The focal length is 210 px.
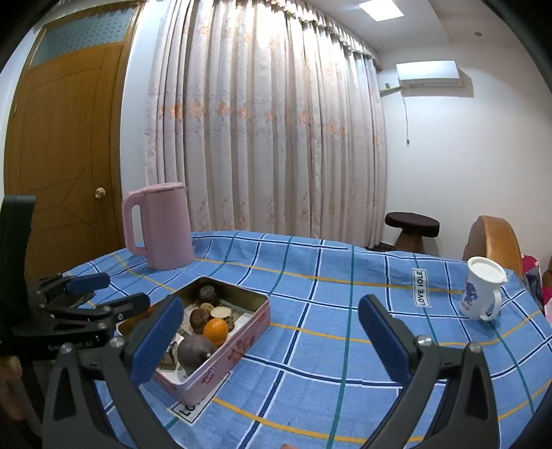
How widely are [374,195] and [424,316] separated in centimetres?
223.4

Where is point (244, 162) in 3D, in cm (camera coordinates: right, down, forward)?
(-19.8, -39.0, 128.7)

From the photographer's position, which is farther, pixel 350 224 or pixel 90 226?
pixel 350 224

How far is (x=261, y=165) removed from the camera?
4.503 ft

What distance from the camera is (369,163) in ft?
6.857

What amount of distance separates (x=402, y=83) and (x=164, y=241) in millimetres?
2887

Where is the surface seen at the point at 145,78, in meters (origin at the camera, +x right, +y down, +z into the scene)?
(-0.726, -0.848, 0.808)

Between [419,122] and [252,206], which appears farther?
[419,122]

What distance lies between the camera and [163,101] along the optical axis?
0.870 meters

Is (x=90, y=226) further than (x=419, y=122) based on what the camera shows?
No

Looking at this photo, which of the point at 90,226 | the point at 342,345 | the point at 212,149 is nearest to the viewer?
the point at 342,345

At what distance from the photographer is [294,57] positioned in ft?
4.194

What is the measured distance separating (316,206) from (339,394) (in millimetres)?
1540

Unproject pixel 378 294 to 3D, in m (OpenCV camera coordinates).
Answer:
(0.204, 0.136, 0.366)

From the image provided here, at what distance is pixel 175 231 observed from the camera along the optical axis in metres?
0.491

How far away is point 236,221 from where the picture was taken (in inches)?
52.58

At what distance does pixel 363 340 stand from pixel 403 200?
2.535 metres

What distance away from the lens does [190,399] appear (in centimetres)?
15.1

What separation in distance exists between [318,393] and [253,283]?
283 millimetres

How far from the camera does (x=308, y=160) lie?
1.525 meters

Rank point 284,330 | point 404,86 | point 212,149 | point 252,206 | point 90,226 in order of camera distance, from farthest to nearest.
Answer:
point 404,86 → point 252,206 → point 212,149 → point 90,226 → point 284,330

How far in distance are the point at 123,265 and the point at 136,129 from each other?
831mm

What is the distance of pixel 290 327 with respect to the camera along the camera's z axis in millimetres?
299
